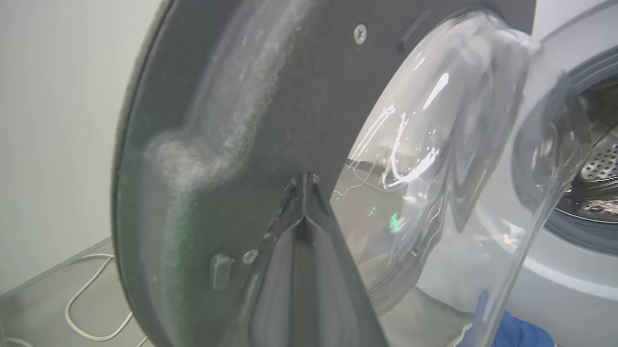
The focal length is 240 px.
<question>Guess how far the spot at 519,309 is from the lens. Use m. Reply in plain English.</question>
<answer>Along the camera's viewing axis, the spot at 519,309 is 0.47 m out.</answer>
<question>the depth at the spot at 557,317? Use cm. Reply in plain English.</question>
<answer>The spot at 557,317 is at a depth of 43 cm.</answer>
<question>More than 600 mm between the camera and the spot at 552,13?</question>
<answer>No</answer>
